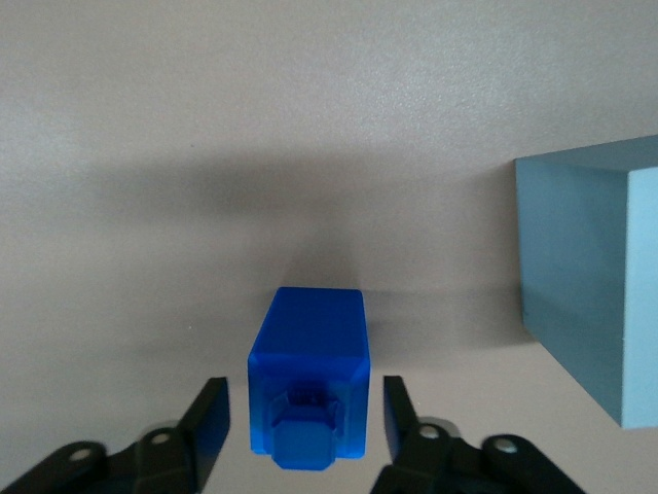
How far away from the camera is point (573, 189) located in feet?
0.47

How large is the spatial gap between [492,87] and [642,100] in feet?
0.22

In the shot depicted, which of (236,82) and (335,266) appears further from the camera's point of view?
(335,266)

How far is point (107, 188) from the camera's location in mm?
195

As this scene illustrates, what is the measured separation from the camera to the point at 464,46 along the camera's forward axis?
0.575ft

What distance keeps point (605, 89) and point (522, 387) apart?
0.16 metres

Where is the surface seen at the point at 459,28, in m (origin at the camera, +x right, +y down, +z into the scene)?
(0.055, -0.097, 0.173)

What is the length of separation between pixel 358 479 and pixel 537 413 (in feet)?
0.37

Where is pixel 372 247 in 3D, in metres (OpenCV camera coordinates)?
(0.020, 0.000, 0.200)

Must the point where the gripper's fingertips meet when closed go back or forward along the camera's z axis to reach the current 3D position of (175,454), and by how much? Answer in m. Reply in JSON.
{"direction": "back", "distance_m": 0.056}

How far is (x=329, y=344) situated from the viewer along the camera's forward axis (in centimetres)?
15.6

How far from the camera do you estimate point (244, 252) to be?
20.3cm

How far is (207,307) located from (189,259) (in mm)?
27

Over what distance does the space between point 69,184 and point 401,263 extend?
171mm

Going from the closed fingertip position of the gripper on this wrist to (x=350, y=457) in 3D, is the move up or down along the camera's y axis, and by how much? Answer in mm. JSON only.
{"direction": "down", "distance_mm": 28}

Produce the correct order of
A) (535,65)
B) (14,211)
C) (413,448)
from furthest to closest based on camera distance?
1. (14,211)
2. (535,65)
3. (413,448)

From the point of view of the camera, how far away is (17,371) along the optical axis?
0.22 m

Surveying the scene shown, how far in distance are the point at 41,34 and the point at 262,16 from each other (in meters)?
0.10

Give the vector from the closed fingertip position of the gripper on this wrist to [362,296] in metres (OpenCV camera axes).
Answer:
(0.024, -0.028, 0.046)

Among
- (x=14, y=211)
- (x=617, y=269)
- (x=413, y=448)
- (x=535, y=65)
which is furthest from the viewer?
(x=14, y=211)

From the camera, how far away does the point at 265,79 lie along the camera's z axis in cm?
18.1

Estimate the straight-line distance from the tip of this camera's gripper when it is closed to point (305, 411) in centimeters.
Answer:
1.6

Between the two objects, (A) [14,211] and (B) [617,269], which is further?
(A) [14,211]

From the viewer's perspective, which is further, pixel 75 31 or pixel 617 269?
pixel 75 31

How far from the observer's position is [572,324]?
15.6 centimetres

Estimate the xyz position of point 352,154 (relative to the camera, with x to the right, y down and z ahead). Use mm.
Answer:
(9, -44, 189)

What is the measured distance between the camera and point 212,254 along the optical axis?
20.3 cm
